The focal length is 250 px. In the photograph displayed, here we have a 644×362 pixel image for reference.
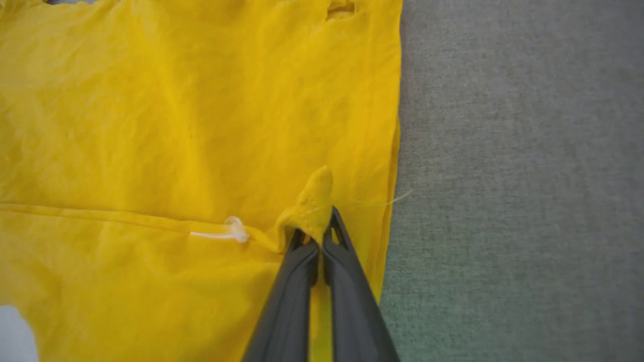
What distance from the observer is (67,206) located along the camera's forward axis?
0.128 m

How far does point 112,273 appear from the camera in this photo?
11.3 centimetres

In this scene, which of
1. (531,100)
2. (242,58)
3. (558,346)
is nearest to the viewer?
(558,346)

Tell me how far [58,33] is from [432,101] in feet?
0.867

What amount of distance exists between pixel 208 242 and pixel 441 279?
101 millimetres

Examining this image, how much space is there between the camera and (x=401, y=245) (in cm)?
10.6

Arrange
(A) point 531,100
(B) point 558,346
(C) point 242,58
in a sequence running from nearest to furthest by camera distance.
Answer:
(B) point 558,346 → (A) point 531,100 → (C) point 242,58

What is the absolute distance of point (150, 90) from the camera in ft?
0.463

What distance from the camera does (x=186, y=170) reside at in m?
0.122

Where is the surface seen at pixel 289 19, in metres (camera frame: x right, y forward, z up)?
(-0.018, 0.140, 0.091)

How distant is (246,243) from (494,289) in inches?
4.13

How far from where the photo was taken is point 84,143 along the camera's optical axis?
13.7cm

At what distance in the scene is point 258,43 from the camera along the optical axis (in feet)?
0.458

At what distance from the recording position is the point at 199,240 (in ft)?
0.366

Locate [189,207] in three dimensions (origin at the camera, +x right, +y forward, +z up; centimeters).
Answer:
(-6.2, 11.8, -1.3)

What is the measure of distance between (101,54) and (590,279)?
291 mm

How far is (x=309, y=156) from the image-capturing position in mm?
115

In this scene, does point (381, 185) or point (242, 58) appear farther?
point (242, 58)

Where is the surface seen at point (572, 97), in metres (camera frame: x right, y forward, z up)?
(0.123, 0.115, 0.040)

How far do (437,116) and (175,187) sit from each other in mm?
132

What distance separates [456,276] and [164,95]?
0.171 m

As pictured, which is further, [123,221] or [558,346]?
[123,221]
